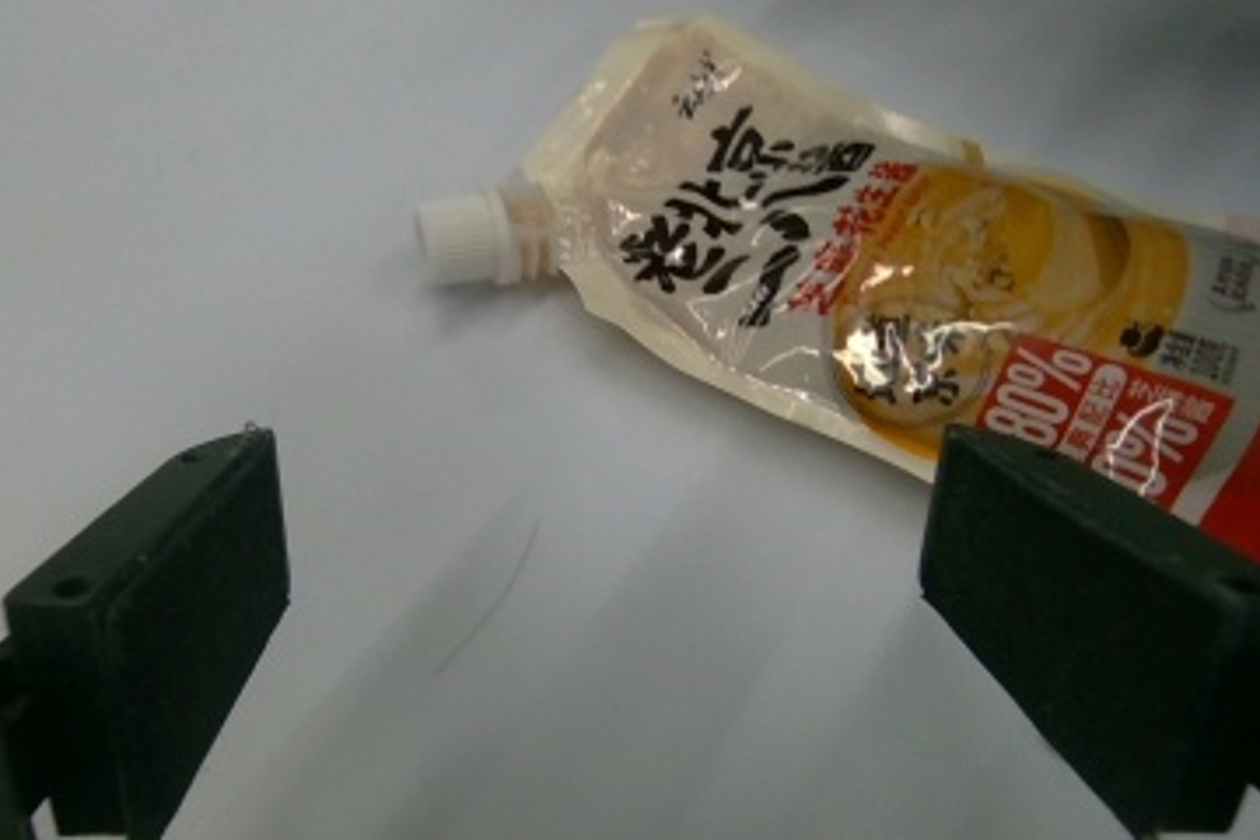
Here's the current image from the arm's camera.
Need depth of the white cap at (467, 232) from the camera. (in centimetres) 15.6 centimetres
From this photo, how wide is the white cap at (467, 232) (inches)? 0.7 inches
